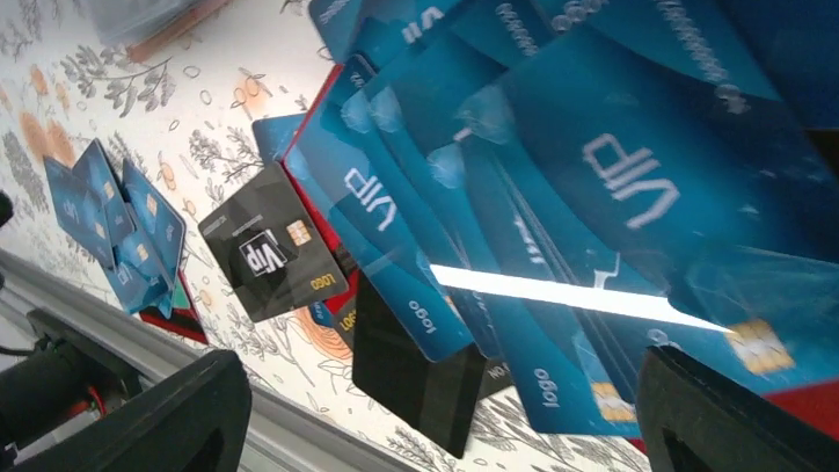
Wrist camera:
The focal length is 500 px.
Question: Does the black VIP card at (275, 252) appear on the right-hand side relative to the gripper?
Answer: Nope

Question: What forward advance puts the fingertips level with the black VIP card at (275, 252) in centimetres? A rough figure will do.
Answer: 10cm

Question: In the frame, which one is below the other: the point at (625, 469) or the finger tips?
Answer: The point at (625, 469)

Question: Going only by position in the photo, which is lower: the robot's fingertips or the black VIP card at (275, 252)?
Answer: The robot's fingertips

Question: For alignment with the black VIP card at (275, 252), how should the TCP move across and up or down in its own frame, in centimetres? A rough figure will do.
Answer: Left 7cm / down 3cm

